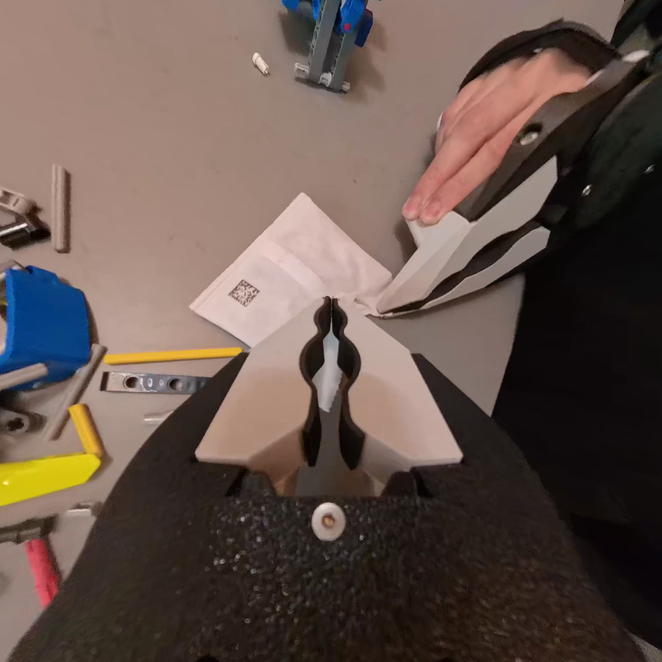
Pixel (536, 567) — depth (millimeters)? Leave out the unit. 45
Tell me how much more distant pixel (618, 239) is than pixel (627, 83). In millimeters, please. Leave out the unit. 65
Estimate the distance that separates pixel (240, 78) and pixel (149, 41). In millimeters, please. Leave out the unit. 47
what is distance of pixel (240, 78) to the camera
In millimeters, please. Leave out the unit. 167
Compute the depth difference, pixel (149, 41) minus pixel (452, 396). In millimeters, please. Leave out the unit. 71
